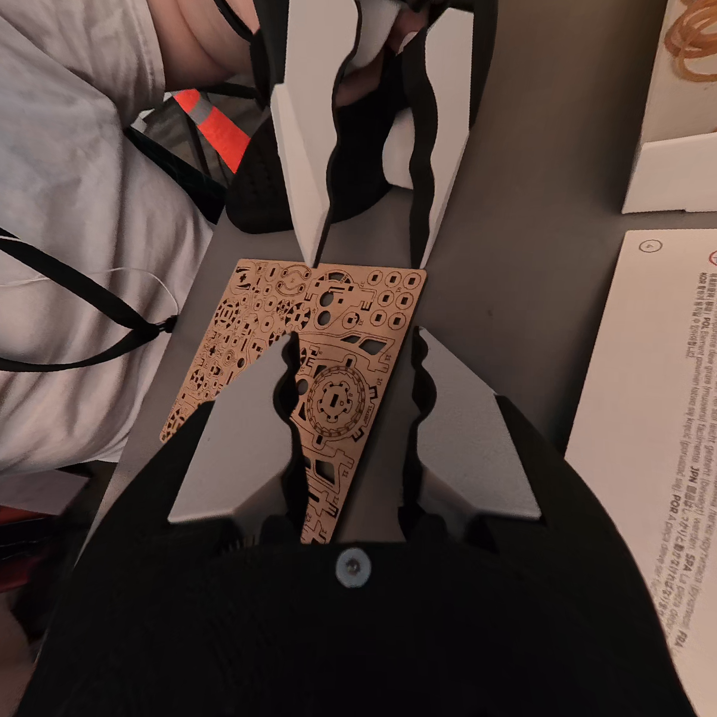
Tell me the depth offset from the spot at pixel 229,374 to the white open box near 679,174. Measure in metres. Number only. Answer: -0.122
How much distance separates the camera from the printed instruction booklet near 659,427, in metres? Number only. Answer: 0.092
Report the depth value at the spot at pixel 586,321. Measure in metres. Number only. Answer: 0.120
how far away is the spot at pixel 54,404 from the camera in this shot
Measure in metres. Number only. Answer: 0.248
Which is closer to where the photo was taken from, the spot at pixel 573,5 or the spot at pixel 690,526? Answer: spot at pixel 690,526
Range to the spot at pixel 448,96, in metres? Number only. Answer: 0.132
